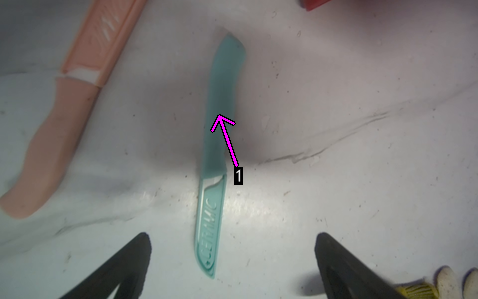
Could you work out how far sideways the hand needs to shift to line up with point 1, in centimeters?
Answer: 1.1 cm left
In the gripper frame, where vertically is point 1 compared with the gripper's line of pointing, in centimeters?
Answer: 5.4 cm up
